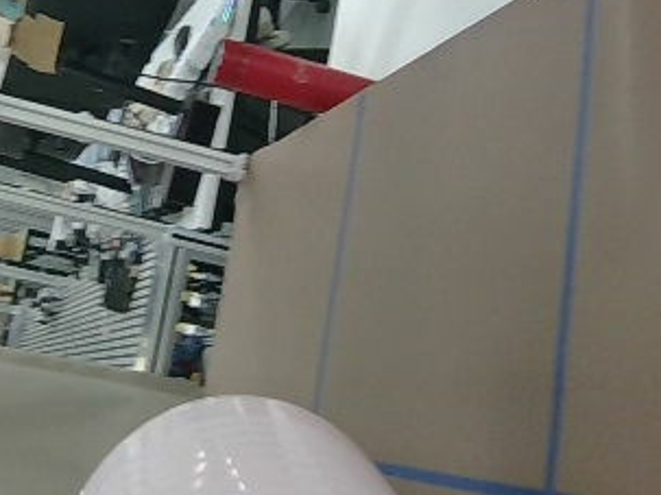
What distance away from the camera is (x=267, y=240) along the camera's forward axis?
134.0cm

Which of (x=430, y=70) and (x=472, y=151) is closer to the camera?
(x=472, y=151)

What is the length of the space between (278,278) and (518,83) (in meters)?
0.503

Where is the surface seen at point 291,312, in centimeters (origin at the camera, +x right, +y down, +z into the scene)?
(-4.7, 7.6, 120.2)

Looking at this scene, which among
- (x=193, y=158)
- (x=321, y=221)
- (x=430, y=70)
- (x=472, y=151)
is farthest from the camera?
(x=193, y=158)

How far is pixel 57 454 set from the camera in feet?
6.213

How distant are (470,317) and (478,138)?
156 millimetres

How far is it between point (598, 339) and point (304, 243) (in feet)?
1.847

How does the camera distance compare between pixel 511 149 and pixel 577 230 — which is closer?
pixel 577 230

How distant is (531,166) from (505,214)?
0.046 metres

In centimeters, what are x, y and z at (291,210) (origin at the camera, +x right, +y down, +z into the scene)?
(-5.0, -4.7, 127.9)

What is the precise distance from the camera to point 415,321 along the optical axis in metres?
0.923

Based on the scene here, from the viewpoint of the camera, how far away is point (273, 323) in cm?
124.6

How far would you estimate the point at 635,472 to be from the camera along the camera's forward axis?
0.639 metres

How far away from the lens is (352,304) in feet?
3.452

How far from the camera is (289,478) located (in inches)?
9.27

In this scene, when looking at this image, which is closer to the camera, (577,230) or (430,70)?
(577,230)

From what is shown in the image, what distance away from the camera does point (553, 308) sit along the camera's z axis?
0.743 m

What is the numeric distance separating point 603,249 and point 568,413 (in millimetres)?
110

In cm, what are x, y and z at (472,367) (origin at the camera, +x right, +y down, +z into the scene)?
(10.8, 9.2, 82.3)

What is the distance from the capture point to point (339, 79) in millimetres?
1354

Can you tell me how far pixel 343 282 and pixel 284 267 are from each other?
190 millimetres

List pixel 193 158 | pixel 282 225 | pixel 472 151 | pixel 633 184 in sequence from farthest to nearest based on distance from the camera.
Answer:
pixel 193 158 > pixel 282 225 > pixel 472 151 > pixel 633 184
